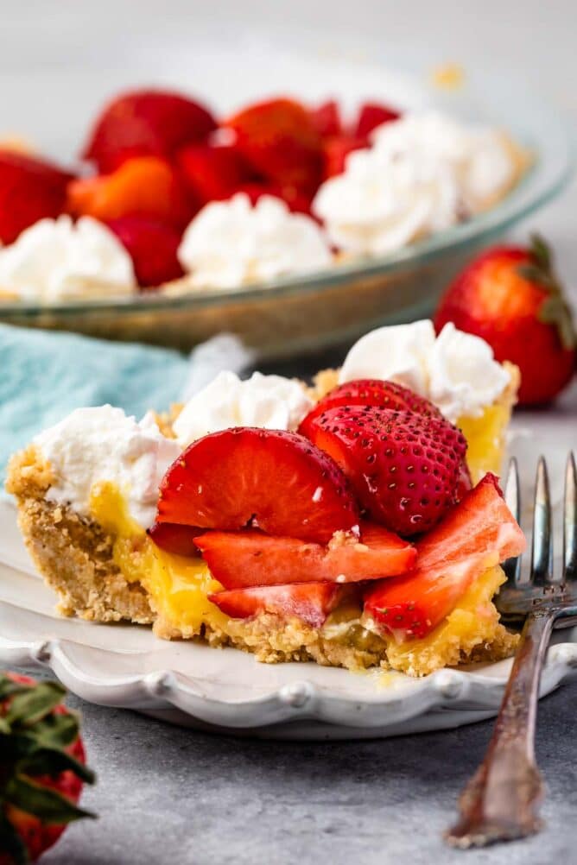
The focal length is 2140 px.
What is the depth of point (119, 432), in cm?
49.9
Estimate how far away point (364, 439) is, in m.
0.493
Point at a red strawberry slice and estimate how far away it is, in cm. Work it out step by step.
Position in the image: (304, 558)
Edge pixels: (205, 558), (416, 554)
Size in pixels = √((416 − 205)² + (558 − 554)²) = 211 px
True size ≈ 4.8 cm
Distance = focal length × true size ÷ size in pixels = 2140 × 4.8 ÷ 211 = 48.7 cm
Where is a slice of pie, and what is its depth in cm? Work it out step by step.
Position in the image: (292, 509)
Edge pixels: (22, 523), (503, 499)
Size in pixels = √((503 − 22)² + (523 − 499)²) = 482 px
True size ≈ 11.1 cm
Distance = focal length × true size ÷ size in pixels = 2140 × 11.1 ÷ 482 = 49.3 cm
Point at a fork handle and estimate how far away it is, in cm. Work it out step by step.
Position in the image: (510, 754)
Edge pixels: (487, 843), (542, 609)
Size in pixels = √((542 − 487)² + (843 − 609)²) = 240 px
True size ≈ 4.7 cm
Distance = focal length × true size ÷ size in pixels = 2140 × 4.7 ÷ 240 = 41.9 cm
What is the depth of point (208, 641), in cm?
49.3
